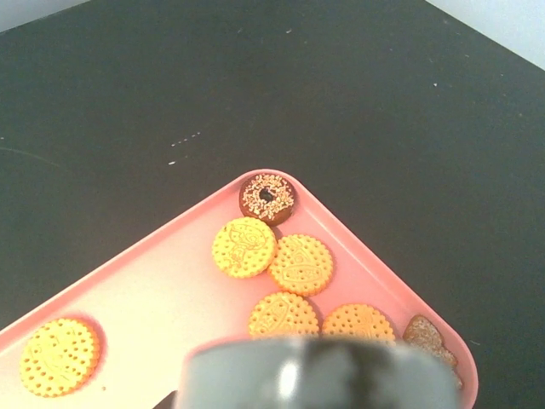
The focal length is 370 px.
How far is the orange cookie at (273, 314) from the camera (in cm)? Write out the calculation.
Real size ≈ 4.3 cm
Opposite edges: (250, 316), (313, 312)
Apparent size = sqrt((313 - 250)^2 + (316 - 312)^2) = 63 px
Depth = focal length * real size / apparent size = 370 * 4.3 / 63 = 25.3 cm
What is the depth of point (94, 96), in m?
0.372
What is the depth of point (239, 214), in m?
0.298
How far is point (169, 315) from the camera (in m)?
0.256
